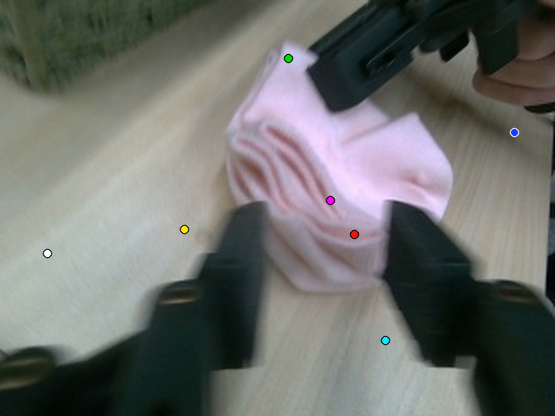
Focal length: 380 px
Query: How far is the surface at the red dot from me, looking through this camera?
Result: 11.8 cm
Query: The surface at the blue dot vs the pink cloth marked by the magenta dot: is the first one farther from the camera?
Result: yes
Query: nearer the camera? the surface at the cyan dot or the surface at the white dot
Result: the surface at the white dot
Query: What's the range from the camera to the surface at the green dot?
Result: 14.3 cm
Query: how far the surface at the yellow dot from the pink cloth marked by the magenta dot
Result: 5.2 cm
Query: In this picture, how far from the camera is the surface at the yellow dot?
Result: 13.4 cm
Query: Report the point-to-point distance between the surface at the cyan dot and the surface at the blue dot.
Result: 19.0 cm
